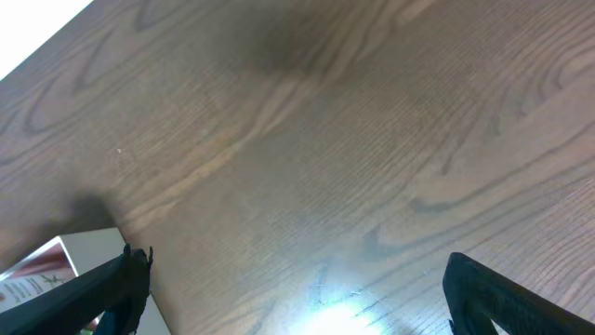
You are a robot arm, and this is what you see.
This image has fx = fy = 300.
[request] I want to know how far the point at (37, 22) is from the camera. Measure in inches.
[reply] 18.0 in
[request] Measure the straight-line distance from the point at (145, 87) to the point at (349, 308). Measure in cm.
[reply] 41.1 cm
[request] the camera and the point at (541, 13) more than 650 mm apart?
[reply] No
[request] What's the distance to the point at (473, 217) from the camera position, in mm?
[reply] 351 mm
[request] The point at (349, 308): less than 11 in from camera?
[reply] No
